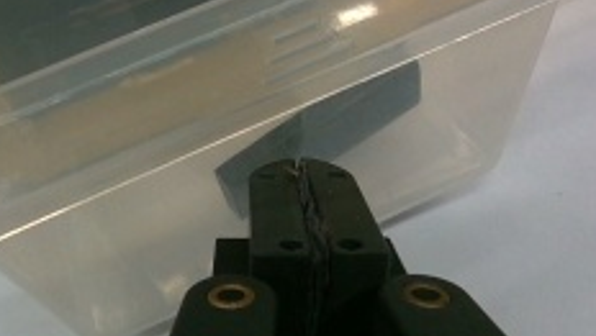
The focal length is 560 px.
1. From the camera's point of view, is the spot at [430, 139] or the spot at [427, 314] farther away?
spot at [430, 139]
2. Give me the range from the camera to the spot at [407, 324]. Give it in cm.
6.9
3. Looking at this photo, what's the depth of the spot at [109, 178] (cm)?
9.2
4. At what distance from the camera does the spot at [132, 70] appear (cm)?
6.9
5. What's the distance from my viewpoint to the spot at [319, 278] (cm)?
8.0
